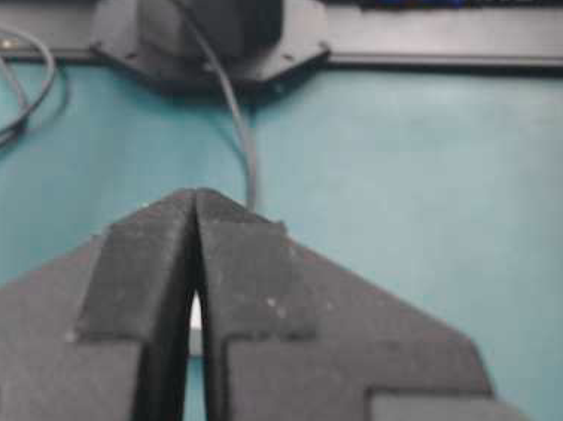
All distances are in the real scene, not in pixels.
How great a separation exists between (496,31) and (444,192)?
0.226 m

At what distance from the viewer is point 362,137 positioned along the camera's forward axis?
2.255 ft

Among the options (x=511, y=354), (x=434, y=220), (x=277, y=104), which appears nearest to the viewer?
(x=511, y=354)

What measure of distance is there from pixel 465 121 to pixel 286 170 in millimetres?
150

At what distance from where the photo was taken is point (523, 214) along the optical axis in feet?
2.020

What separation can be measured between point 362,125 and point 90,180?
7.95 inches

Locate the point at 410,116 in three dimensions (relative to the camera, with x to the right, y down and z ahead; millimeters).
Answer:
(93, -68, 715)

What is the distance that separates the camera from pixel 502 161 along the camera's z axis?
670 millimetres

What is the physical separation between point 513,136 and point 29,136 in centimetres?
34.2

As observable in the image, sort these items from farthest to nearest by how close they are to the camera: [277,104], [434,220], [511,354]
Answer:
[277,104] > [434,220] > [511,354]

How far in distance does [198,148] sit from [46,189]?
11.1cm

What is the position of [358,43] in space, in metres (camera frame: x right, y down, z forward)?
(0.061, -0.133, 0.777)

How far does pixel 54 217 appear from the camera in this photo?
0.590 m

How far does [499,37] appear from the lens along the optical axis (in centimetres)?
79.1

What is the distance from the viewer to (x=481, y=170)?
65.8 cm

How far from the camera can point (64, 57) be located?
0.744 meters

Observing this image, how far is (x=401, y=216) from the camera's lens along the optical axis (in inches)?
24.02

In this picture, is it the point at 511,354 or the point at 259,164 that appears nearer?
the point at 511,354

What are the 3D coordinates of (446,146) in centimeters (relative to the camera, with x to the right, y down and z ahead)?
(11.4, -4.4, 68.2)

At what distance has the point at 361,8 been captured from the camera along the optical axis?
83.8 cm

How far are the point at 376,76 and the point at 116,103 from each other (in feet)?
0.670

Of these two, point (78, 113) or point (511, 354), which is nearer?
point (511, 354)

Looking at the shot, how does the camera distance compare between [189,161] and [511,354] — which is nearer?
[511,354]
